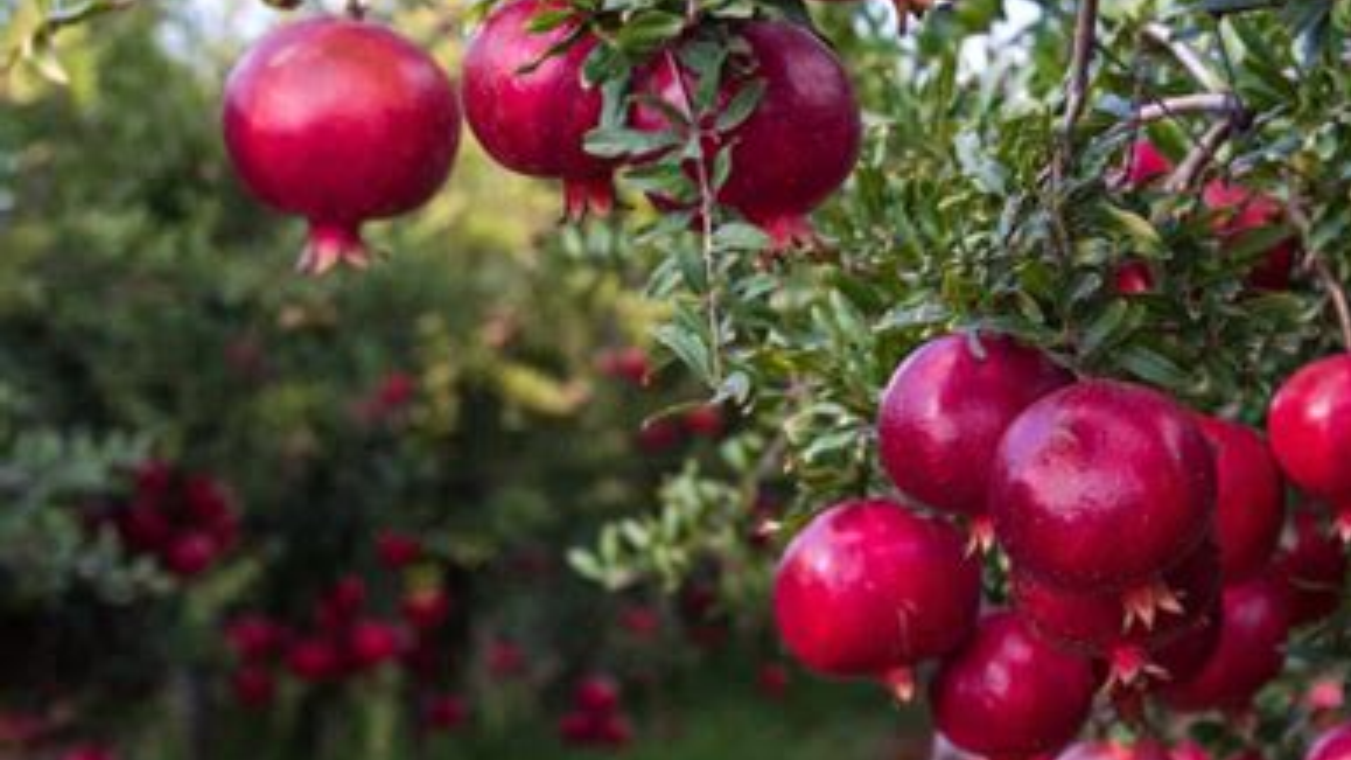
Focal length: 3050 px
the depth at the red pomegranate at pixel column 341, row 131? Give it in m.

1.19

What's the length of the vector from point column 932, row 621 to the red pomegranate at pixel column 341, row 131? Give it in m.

0.31

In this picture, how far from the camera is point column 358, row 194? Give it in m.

1.21

